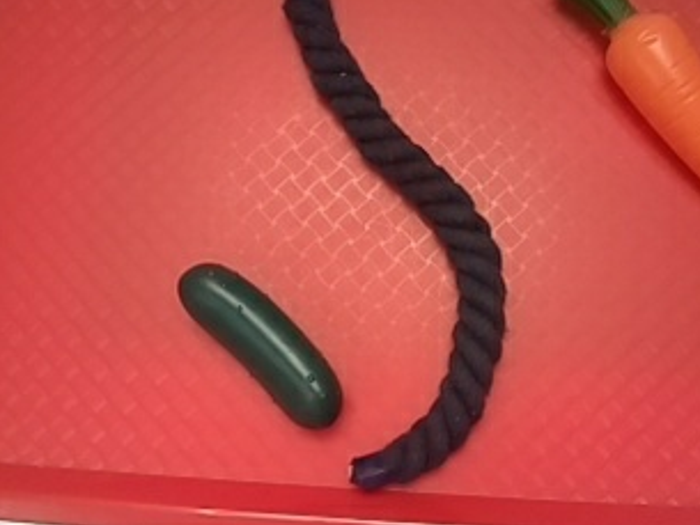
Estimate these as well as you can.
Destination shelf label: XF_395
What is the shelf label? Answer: XF_395
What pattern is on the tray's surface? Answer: A woven, crosshatched texture
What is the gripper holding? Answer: Nothing
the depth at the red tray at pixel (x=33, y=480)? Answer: 28 centimetres
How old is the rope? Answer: Can't tell from the photo
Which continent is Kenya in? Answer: Kenya is in Africa.
